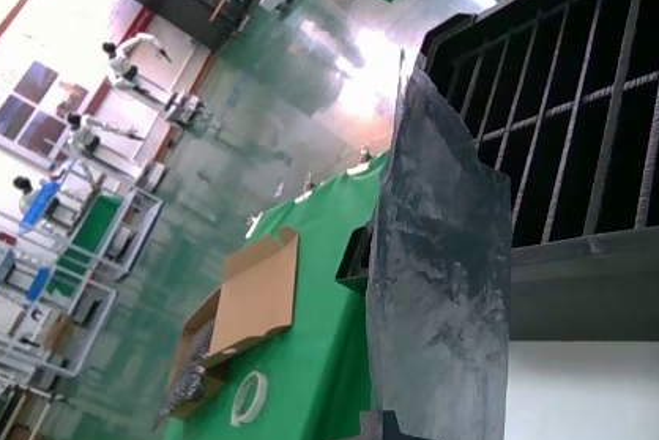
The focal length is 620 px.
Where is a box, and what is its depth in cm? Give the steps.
Pixel: (253, 303)
Edges: (177, 417), (297, 233)
Size in the image = √((297 - 177)² + (417 - 233)²) = 220 px
Physical size ≈ 43.8 cm
Distance from the camera = focal length · physical size / size in the image = 620 · 43.8 / 220 = 123.4 cm
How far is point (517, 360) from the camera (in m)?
0.596
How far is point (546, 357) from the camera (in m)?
0.570
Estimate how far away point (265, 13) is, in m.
7.281
